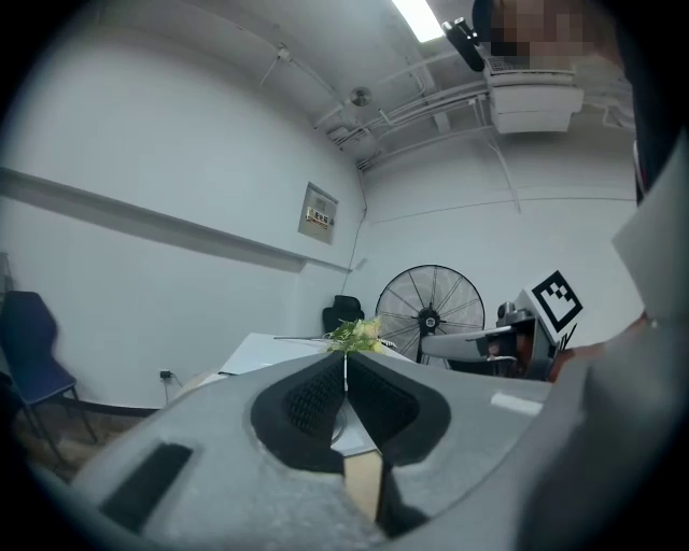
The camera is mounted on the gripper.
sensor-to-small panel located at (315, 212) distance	163 centimeters
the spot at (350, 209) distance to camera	199 centimeters
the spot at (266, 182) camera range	117 centimeters
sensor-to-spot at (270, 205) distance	122 centimeters
